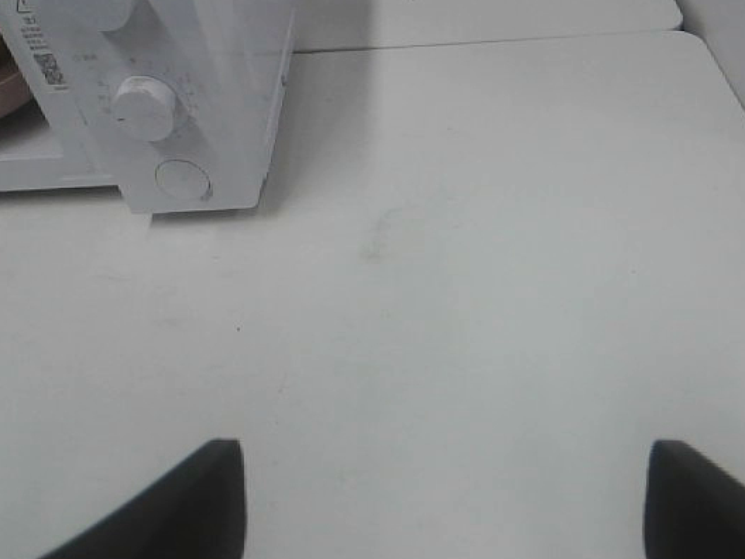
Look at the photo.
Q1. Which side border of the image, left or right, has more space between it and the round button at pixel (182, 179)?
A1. right

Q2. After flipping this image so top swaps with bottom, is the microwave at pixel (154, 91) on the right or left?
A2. left

